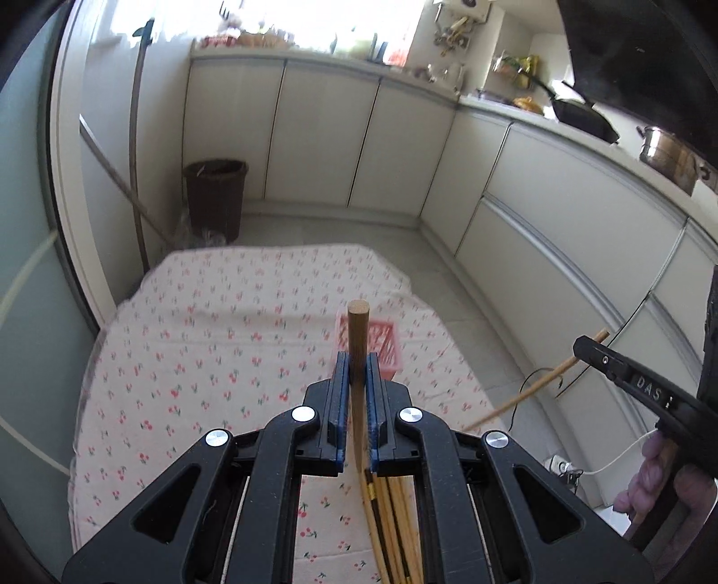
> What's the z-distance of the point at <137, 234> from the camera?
535 mm.
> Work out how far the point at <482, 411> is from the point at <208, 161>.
1202 mm.
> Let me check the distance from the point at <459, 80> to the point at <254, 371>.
1866 mm.
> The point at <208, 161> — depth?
906 mm.
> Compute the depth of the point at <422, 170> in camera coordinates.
1257 mm.
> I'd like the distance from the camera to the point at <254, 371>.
355 mm.
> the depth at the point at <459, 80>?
1261 mm.
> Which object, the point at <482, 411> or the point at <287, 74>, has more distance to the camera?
The point at <287, 74>.
